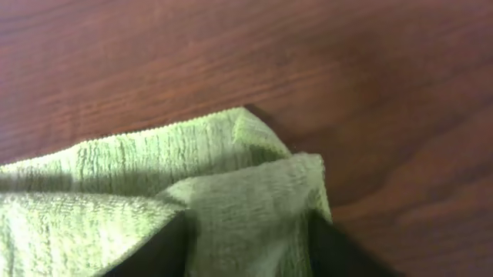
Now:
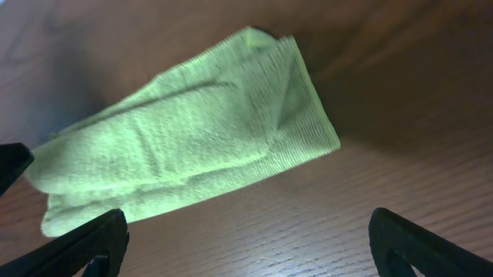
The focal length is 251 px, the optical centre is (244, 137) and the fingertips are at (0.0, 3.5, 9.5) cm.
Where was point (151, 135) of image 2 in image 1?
[30, 253]
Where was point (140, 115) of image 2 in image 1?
[18, 211]
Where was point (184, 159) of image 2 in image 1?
out of view
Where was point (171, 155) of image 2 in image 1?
out of view
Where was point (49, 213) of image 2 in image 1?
out of view
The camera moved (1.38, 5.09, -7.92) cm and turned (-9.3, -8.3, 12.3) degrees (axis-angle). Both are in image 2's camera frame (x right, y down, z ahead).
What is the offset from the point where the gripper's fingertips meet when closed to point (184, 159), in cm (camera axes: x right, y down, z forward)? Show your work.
Match in image 1: out of view, so can't triangulate
Depth ~ 21.4 cm
Right of the camera = (x - centre x) * depth / focal length = (184 - 244) * 21.4 / 251 = -5.1 cm
Down from the camera = (y - centre y) * depth / focal length = (159 - 137) * 21.4 / 251 = 1.9 cm
From the fingertips = (right, down, depth) - fingertips = (-5.1, 1.9, 21.4) - (0.0, 3.5, 9.5) = (-5.1, -1.6, 11.9) cm
Between the fingers? no
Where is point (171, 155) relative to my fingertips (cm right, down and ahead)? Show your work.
Match in image 1: out of view, so can't triangulate
Depth ~ 21.7 cm
Right of the camera = (x - centre x) * depth / focal length = (171 - 244) * 21.7 / 251 = -6.3 cm
Down from the camera = (y - centre y) * depth / focal length = (155 - 137) * 21.7 / 251 = 1.6 cm
From the fingertips = (right, down, depth) - fingertips = (-6.3, 1.6, 21.7) - (0.0, 3.5, 9.5) = (-6.3, -1.9, 12.2) cm
Between the fingers? no
